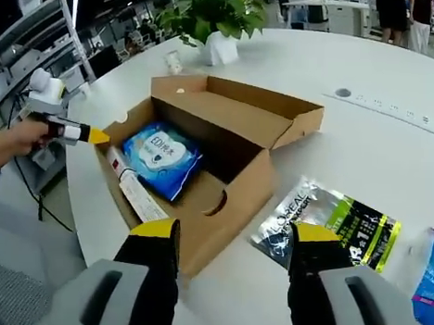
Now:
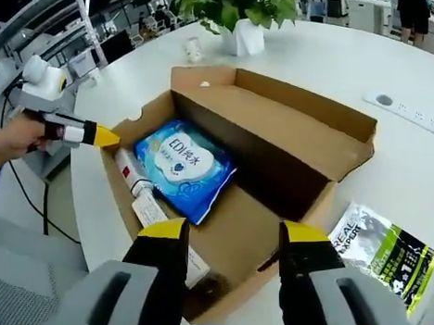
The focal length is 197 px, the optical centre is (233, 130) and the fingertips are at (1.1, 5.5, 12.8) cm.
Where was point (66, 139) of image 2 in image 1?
[65, 136]
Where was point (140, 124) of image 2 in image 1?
[126, 126]
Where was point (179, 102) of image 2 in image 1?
[158, 106]
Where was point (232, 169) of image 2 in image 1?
[199, 155]
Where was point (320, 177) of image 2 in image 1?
[256, 147]
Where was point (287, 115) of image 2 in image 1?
[247, 110]
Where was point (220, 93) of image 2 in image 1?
[192, 97]
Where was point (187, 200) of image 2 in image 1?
[164, 182]
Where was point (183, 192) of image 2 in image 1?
[160, 176]
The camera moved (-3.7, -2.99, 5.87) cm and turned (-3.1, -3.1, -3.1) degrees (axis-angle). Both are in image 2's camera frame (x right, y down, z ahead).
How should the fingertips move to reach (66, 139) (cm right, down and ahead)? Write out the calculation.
In image 1: (65, 136)
Lens distortion: too large to triangulate
Estimated depth ≈ 19.7 cm
Right of the camera ≈ -23.0 cm
Down from the camera ≈ 1.2 cm
From the fingertips = (right, down, depth) - fingertips = (-23.0, 1.2, 19.7) - (1.1, 5.5, 12.8) = (-24.1, -4.3, 6.9) cm
Is that point where the fingertips would close? no
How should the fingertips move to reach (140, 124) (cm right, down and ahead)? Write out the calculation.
In image 1: (126, 126)
Lens distortion: too large to triangulate
Estimated depth ≈ 30.8 cm
Right of the camera ≈ -15.8 cm
Down from the camera ≈ -1.0 cm
From the fingertips = (right, down, depth) - fingertips = (-15.8, -1.0, 30.8) - (1.1, 5.5, 12.8) = (-16.9, -6.5, 18.0) cm
Is that point where the fingertips would close? no
